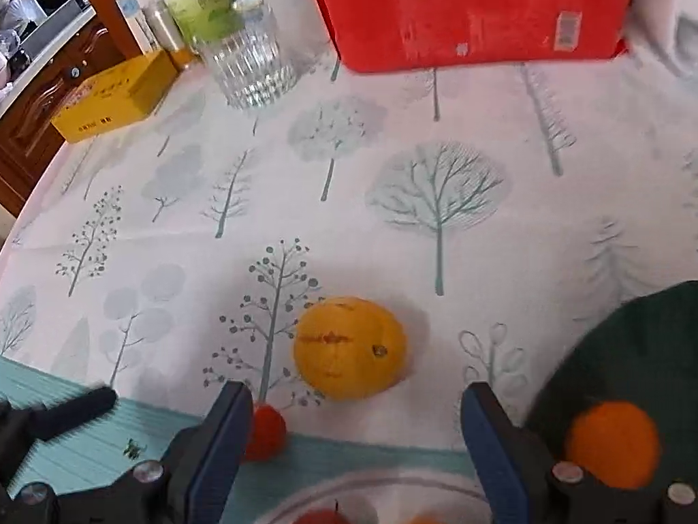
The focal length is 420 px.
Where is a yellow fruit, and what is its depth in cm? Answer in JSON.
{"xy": [350, 347], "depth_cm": 18.3}
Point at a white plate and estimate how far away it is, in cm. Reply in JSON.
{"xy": [355, 499], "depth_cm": 19.2}
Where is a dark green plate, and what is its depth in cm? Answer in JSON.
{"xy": [694, 343], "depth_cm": 16.8}
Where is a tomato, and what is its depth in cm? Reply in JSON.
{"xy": [267, 430], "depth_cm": 19.9}
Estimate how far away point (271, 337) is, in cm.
25.0
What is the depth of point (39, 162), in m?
1.045
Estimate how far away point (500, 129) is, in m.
0.292
